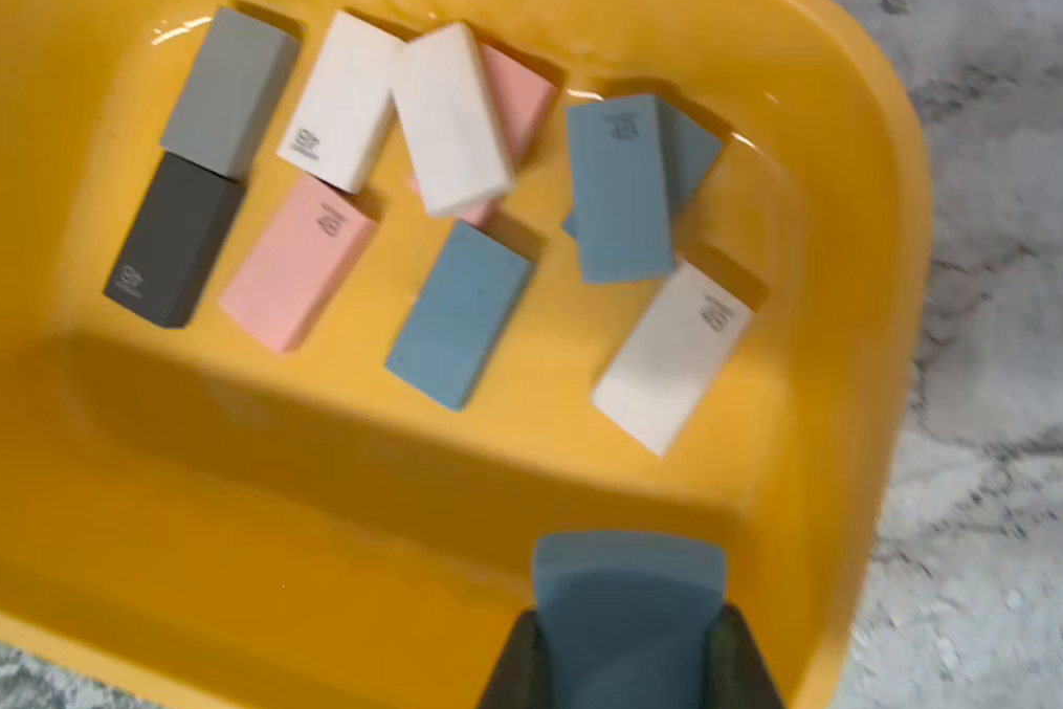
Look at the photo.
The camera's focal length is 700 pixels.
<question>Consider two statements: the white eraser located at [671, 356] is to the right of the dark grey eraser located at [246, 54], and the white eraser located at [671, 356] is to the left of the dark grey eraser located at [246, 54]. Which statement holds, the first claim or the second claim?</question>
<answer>the first claim</answer>
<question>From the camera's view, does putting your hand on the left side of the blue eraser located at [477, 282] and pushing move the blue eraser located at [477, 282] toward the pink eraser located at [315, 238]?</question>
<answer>no</answer>
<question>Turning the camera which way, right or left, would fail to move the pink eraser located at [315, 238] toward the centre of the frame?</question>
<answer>right</answer>
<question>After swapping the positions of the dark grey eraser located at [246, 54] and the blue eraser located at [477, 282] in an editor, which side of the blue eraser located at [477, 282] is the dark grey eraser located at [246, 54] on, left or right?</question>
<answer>right</answer>
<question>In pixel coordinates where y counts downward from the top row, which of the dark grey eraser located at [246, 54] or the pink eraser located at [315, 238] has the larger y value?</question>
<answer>the pink eraser</answer>
